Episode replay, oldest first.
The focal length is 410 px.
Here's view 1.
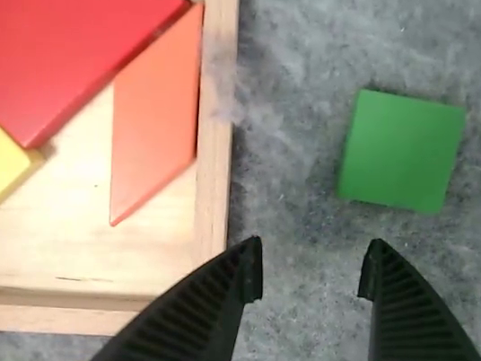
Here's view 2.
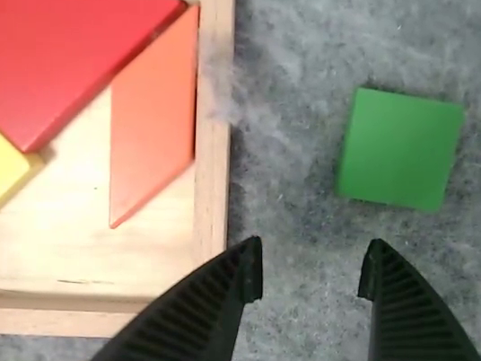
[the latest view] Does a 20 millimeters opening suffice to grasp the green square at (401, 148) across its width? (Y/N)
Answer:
N.
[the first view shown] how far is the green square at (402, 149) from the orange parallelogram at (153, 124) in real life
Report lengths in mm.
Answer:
85 millimeters.
